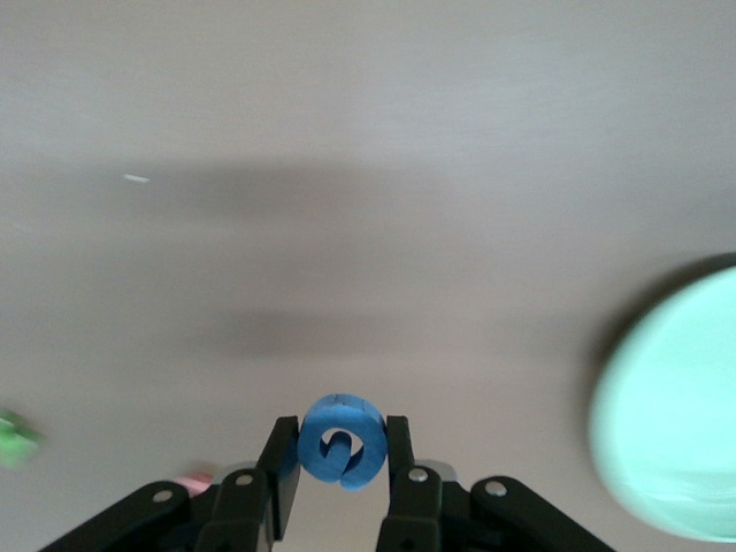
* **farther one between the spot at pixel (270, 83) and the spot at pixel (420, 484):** The spot at pixel (270, 83).
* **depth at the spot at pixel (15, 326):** 294 mm.
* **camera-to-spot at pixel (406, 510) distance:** 100 mm.
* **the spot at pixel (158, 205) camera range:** 271 mm.
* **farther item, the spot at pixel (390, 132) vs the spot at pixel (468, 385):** The spot at pixel (468, 385).
